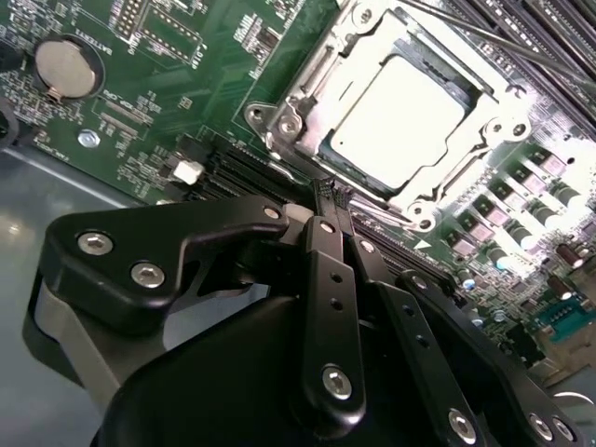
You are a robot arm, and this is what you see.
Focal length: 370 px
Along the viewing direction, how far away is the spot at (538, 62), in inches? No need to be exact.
5 inches.
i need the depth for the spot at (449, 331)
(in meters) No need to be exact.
0.10 meters.
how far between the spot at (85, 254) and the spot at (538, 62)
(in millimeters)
162 millimeters.
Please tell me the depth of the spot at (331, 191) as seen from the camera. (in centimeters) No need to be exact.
16 centimeters.
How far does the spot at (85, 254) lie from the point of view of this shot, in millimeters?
70 millimeters.
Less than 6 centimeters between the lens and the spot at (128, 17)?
No.
